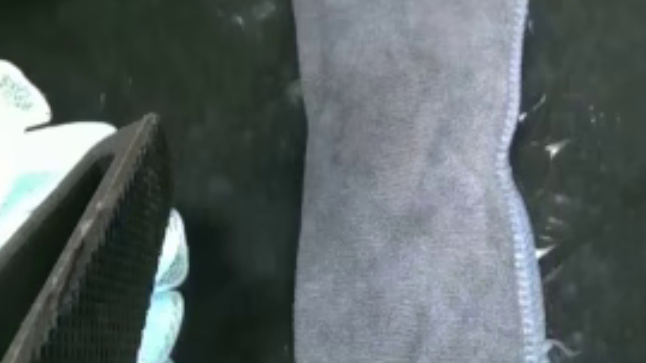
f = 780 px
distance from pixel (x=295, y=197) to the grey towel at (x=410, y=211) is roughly 0.045 m
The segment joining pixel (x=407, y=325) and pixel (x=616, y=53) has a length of 0.163 m.
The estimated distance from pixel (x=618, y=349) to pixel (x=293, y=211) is 0.137 m.
